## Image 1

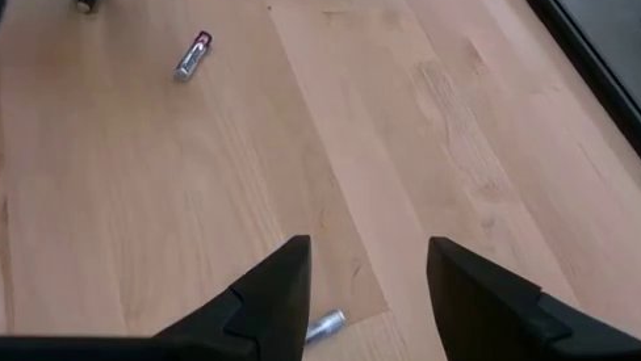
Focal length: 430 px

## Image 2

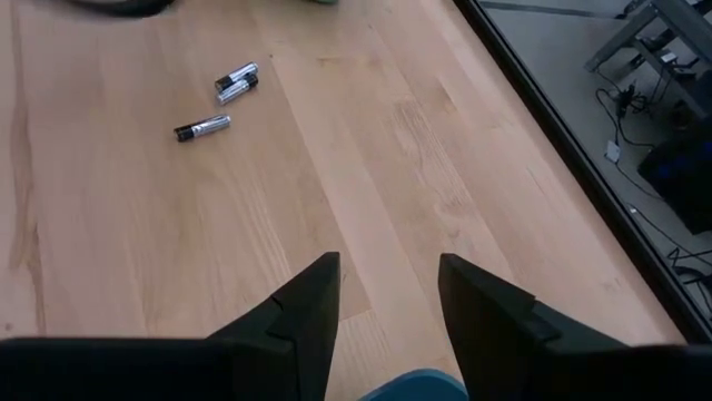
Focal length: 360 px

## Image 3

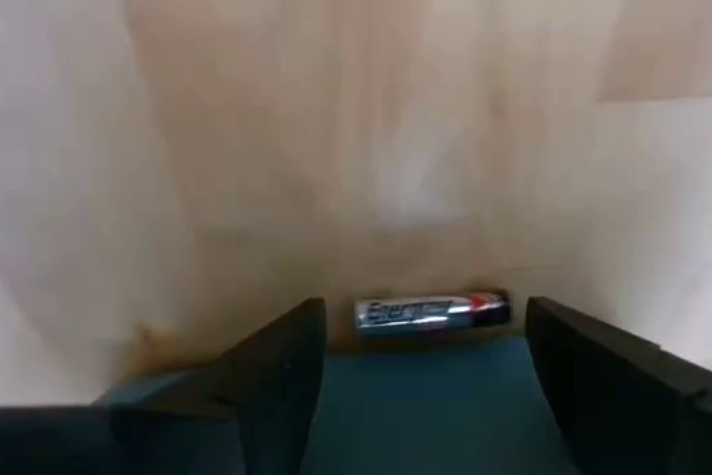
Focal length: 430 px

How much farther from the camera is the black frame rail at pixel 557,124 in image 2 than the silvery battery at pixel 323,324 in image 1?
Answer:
0.188 m.
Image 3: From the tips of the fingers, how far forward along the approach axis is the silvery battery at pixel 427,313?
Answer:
0.009 m.
